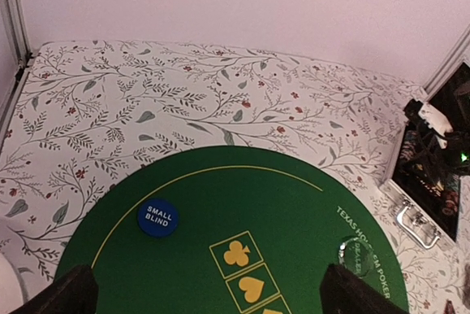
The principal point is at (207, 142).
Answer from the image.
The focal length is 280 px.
(1) Could you estimate how far the blue chip is from the gripper's fingertips in each direction? Please give signed x, y, z in cm, where the axes are x forward, y left, z up.
Solution: 22.2, 5.9, -3.6
